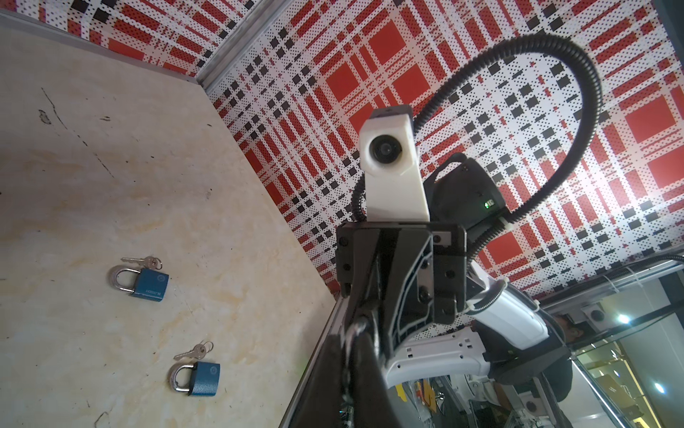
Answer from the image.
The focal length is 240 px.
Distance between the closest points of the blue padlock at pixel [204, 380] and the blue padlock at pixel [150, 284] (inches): 3
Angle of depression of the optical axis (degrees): 20
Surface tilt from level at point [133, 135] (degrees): 0
